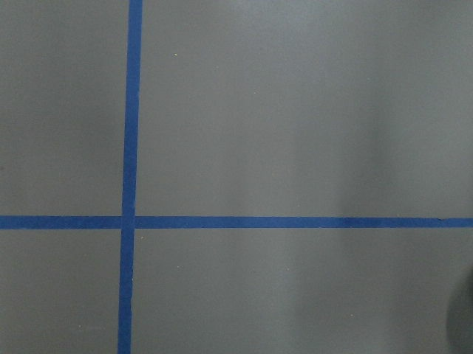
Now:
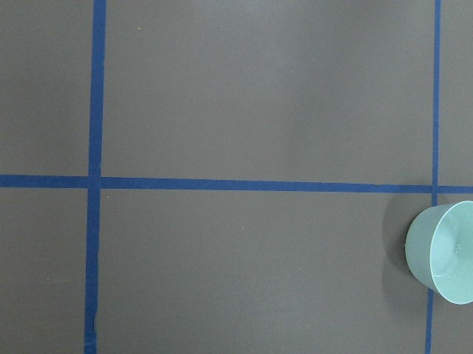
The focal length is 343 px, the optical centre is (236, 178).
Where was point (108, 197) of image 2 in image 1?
[142, 237]
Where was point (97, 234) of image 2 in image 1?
[131, 278]
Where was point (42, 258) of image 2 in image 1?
[73, 304]
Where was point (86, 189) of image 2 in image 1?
[119, 230]
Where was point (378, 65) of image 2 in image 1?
[444, 81]
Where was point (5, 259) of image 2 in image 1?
[36, 305]
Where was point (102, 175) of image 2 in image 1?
[136, 214]
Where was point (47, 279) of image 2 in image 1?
[78, 327]
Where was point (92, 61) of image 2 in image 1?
[127, 92]
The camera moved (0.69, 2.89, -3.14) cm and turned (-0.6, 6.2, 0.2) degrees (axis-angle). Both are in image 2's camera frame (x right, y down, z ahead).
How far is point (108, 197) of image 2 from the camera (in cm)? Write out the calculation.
Match in image 1: (142, 237)
Lens distortion: small
With the camera's turn undone = (142, 237) rotated by (0.6, -6.2, -0.2) degrees = (101, 236)
Shift in y = 236 − 197 = 39 px
Pixels from centre = 236 − 178 = 58 px
Depth = (focal length × move down − pixels from centre × move ahead) ÷ shift = (343 × 2.89 − 58 × (-3.14)) ÷ 39 = (991.27 − (-182.12)) ÷ 39 = 1173.39 ÷ 39 = 30.1 cm
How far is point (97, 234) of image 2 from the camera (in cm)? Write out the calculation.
Match in image 1: (131, 278)
Lens distortion: small
With the camera's turn undone = (131, 278) rotated by (0.6, -6.2, -0.2) degrees = (90, 279)
Shift in y = 279 − 234 = 45 px
Pixels from centre = 279 − 178 = 101 px
Depth = (focal length × move down − pixels from centre × move ahead) ÷ shift = (343 × 2.89 − 101 × (-3.14)) ÷ 45 = (991.27 − (-317.14)) ÷ 45 = 1308.41 ÷ 45 = 29.1 cm
